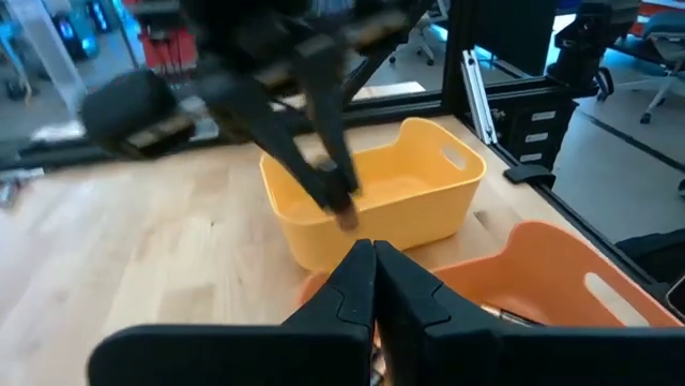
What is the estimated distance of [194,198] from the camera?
0.445 meters

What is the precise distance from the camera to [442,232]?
0.339 metres

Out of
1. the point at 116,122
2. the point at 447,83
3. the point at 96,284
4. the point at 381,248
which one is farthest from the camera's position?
the point at 447,83

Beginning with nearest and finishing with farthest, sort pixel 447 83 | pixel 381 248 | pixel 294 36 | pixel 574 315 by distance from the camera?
1. pixel 381 248
2. pixel 294 36
3. pixel 574 315
4. pixel 447 83

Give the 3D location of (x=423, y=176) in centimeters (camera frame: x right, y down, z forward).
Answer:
(9.7, -2.5, 43.0)

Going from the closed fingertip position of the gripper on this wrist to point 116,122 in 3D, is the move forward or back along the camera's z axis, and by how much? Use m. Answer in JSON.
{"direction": "forward", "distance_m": 0.052}

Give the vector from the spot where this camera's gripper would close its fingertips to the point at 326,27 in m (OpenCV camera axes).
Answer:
(-0.020, -0.112, 0.080)

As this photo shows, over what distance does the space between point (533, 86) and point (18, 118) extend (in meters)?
3.814

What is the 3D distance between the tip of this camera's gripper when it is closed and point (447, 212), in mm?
227

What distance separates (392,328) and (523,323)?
235 mm

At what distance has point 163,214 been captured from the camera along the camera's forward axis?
0.422 m

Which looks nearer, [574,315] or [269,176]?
[574,315]

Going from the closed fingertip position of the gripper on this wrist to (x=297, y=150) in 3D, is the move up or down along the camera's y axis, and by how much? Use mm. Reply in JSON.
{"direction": "up", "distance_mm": 43}

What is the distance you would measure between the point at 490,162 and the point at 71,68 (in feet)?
10.481

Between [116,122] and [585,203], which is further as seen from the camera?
[585,203]

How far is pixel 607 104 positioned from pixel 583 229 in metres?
2.709

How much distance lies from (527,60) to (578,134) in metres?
1.060

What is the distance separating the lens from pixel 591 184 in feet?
5.638

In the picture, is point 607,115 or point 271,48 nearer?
point 271,48

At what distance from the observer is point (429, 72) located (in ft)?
9.950

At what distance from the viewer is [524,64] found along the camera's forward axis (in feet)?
9.519

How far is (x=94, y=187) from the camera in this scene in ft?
1.572

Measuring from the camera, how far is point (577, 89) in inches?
24.30

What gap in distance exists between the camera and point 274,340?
1.36 inches

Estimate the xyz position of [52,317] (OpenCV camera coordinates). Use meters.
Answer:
(-0.264, 0.109, 0.310)

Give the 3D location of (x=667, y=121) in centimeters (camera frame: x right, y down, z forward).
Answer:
(204.7, -47.5, 218.2)

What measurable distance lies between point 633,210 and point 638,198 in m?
0.115
